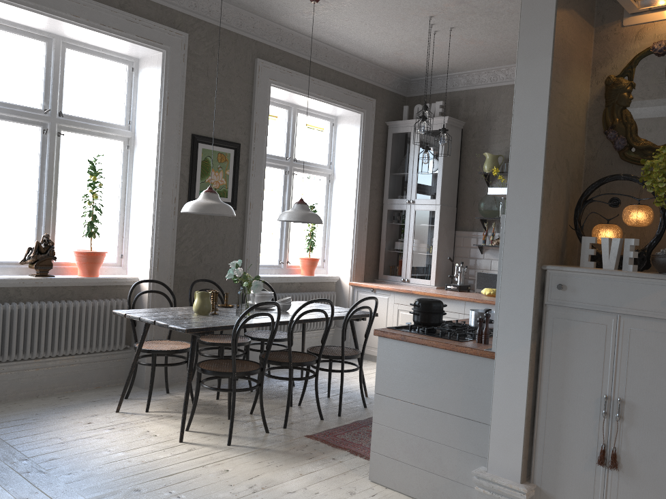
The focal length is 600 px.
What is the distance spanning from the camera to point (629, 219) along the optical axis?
2645 mm

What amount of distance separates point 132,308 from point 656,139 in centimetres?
374

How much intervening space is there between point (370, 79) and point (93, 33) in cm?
320

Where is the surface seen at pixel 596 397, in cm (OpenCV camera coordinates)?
(113, 63, 253)

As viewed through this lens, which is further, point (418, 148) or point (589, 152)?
point (418, 148)

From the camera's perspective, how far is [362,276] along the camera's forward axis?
7.00 m

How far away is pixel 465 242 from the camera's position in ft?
22.3

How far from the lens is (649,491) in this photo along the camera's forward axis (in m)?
2.38

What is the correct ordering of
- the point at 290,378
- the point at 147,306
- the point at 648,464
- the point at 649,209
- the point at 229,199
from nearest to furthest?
the point at 648,464, the point at 649,209, the point at 290,378, the point at 147,306, the point at 229,199

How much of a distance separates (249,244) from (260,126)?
1.12 metres

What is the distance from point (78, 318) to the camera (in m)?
4.76

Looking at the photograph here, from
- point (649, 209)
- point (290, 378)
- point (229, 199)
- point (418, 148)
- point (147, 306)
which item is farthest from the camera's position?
point (418, 148)

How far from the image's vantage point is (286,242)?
261 inches

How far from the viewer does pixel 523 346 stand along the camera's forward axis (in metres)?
2.72

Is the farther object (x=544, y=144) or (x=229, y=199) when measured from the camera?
(x=229, y=199)

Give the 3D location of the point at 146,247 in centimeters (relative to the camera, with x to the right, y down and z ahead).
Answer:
(-154, -2, 508)

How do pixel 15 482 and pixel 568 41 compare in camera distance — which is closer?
pixel 568 41

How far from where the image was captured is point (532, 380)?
2719mm

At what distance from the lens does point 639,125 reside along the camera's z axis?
283 cm

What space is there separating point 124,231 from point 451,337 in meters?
3.25

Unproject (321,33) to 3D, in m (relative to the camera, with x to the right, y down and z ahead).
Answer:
(-0.11, -2.08, 5.84)

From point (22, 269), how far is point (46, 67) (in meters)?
1.56

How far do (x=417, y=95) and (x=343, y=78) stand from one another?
118 cm
